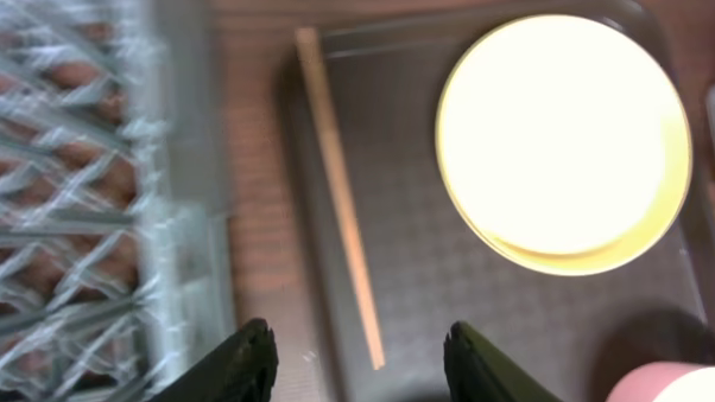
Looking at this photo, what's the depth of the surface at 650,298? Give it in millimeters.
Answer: Roughly 285 mm from the viewpoint.
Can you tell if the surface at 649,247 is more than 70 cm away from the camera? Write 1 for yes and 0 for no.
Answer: 0
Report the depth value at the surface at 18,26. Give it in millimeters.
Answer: 248 mm from the camera.
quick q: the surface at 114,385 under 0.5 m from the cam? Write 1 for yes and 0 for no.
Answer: 1
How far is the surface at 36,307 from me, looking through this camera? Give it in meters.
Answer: The depth is 0.242 m.
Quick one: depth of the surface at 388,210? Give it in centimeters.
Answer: That's 27.9 cm.
